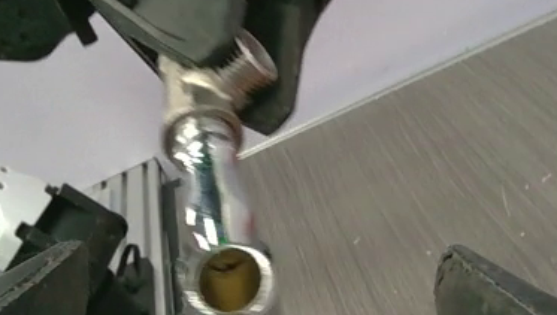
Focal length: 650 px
Can you see whether the surface at column 45, row 169 or the surface at column 100, row 227 is farther from the camera? Answer in JSON. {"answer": "surface at column 45, row 169"}
How far into the scene is the surface at column 197, row 114, counting from the camera? Give it in cm. Answer in JSON. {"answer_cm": 18.9}
Verify: the surface at column 414, row 232 has smaller depth from the camera than the surface at column 217, row 229. Answer in JSON. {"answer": false}
Compare the surface at column 348, row 127 with the surface at column 241, row 215: which one is closer to the camera? Answer in JSON. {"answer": "surface at column 241, row 215"}
How far apart, point to point, are the surface at column 414, row 232 and the surface at column 100, row 227? Give it in cm. Answer in JSON. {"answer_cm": 25.9}
Kindly provide the distance between the surface at column 348, row 127 and the surface at column 45, row 169. Give it in cm. Answer in JSON. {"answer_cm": 39.3}
